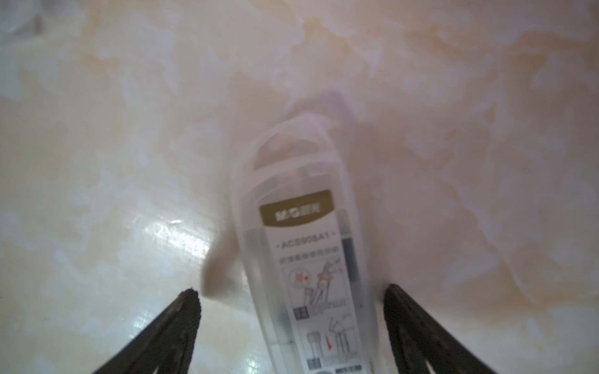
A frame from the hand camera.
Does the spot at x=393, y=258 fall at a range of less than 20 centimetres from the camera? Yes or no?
Yes.
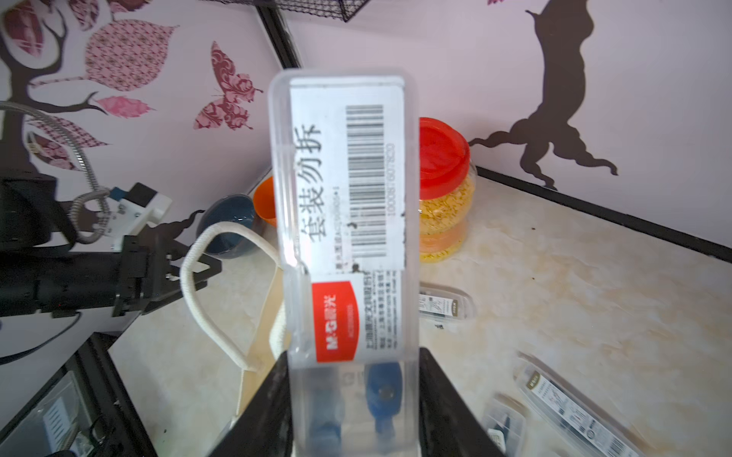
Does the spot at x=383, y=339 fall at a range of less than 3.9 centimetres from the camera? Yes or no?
No.
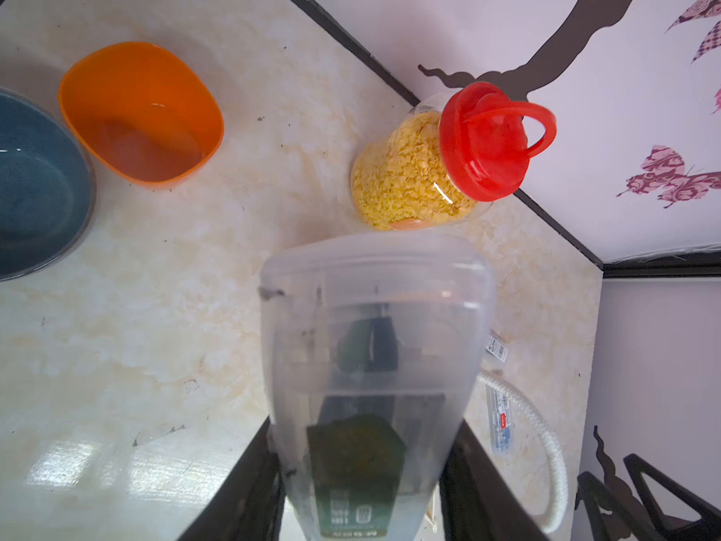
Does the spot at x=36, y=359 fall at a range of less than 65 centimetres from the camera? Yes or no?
Yes.
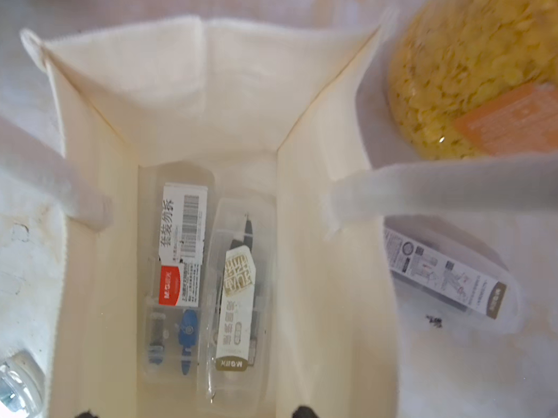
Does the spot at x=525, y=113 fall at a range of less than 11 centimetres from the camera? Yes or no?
No.
